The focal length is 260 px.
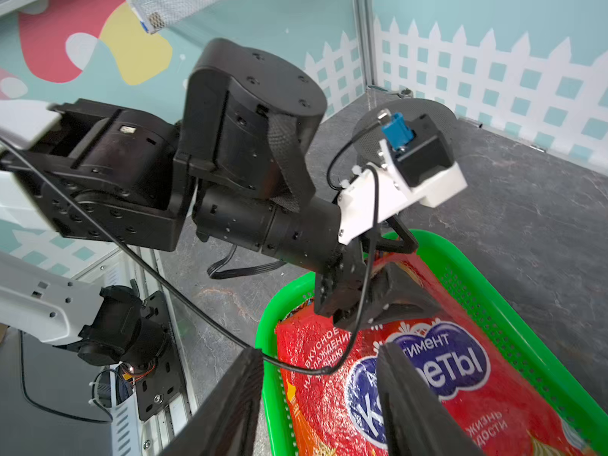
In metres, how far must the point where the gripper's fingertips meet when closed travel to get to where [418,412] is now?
0.044

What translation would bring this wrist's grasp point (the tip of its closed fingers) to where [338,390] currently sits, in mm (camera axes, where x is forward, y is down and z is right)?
(141, 91, 26)

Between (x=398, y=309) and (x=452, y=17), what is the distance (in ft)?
1.927

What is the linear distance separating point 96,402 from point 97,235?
41.0 cm

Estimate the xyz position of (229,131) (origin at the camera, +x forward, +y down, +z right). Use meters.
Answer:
(0.142, -0.050, -0.040)

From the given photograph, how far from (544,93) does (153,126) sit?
618 mm

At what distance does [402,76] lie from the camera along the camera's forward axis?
684 millimetres

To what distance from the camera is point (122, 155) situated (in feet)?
0.526

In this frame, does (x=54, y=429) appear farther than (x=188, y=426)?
Yes

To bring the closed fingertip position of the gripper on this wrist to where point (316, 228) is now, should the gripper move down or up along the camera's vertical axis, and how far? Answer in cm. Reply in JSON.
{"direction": "up", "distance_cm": 4.8}

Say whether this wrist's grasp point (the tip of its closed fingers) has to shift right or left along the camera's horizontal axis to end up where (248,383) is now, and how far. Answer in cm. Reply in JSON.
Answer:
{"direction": "left", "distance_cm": 2.3}

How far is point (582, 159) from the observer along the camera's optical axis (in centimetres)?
43.6

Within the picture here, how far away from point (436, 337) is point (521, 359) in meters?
0.096

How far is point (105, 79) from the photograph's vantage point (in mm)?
485

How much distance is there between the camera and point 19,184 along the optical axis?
0.490 ft

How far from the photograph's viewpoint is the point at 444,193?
16.4cm

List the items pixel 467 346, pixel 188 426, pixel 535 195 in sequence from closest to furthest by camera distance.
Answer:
pixel 188 426 < pixel 467 346 < pixel 535 195

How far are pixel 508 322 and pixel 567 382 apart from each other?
5.5cm

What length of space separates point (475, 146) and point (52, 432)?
878 millimetres

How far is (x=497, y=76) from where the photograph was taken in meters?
0.480

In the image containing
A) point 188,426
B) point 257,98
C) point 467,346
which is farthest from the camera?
point 467,346

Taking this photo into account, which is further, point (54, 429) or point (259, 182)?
point (54, 429)

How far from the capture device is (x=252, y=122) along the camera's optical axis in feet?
0.440

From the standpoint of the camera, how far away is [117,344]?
36.1 centimetres

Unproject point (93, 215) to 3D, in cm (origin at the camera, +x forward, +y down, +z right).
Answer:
(16.1, -0.7, -12.5)

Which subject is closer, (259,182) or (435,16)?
(259,182)

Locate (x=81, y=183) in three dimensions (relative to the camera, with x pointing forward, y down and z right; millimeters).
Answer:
(152, -24, -125)
